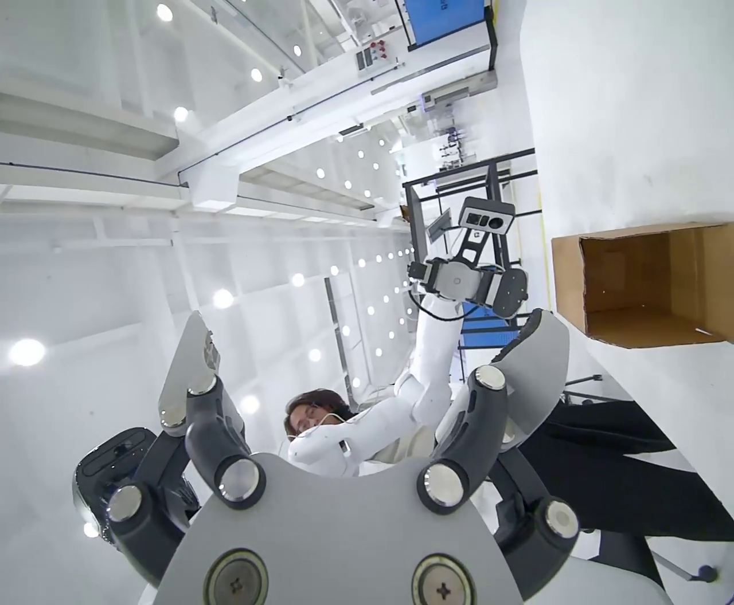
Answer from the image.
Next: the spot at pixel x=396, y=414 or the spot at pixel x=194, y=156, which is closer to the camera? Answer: the spot at pixel x=396, y=414
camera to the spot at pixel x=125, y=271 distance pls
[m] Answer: roughly 2.52 meters
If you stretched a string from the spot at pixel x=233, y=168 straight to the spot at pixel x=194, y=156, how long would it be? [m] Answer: roughly 0.38 meters
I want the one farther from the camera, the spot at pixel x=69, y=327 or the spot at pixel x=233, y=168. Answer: the spot at pixel x=233, y=168
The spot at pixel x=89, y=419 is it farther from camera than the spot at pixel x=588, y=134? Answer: yep
